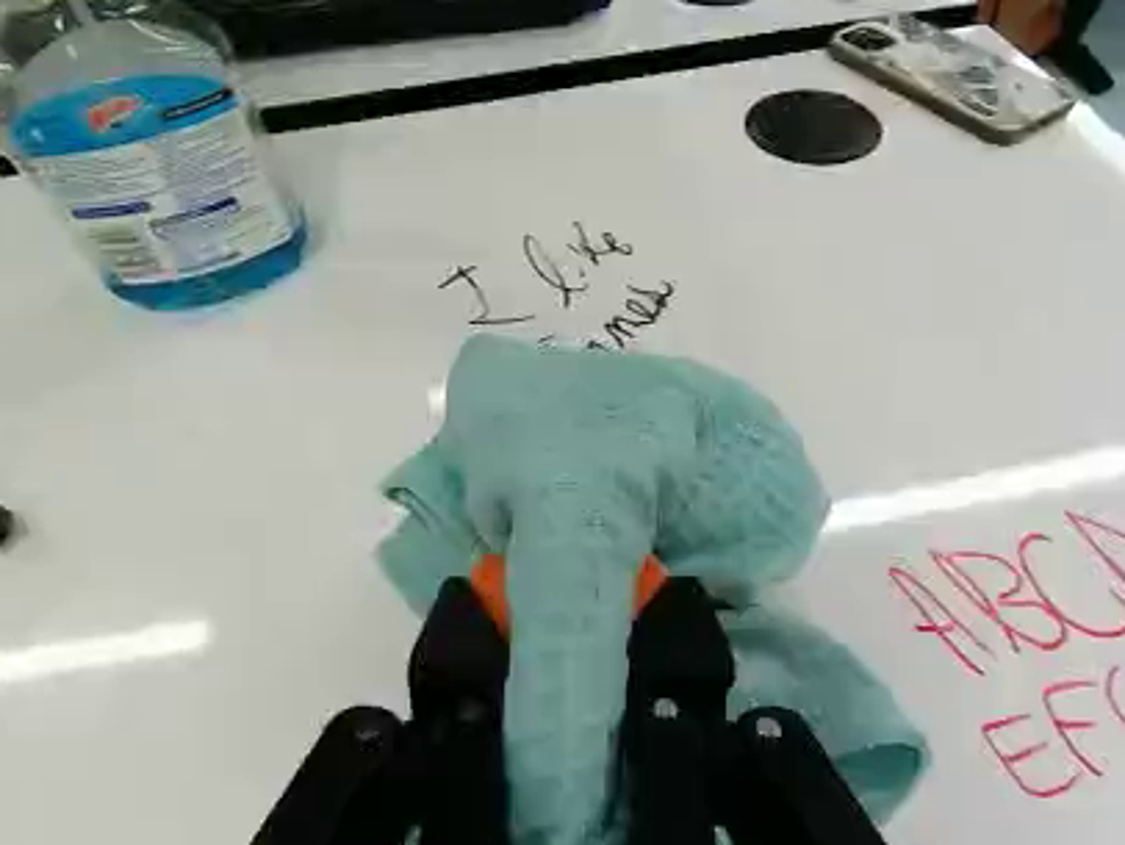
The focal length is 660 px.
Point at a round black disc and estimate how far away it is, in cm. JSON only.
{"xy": [810, 128], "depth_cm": 44.2}
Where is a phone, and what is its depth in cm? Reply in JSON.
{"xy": [1001, 101], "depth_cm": 43.7}
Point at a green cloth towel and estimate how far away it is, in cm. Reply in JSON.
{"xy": [572, 464], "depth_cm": 14.7}
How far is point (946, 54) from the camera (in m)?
0.473
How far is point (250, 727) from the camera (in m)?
0.235
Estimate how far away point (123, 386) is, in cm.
32.8
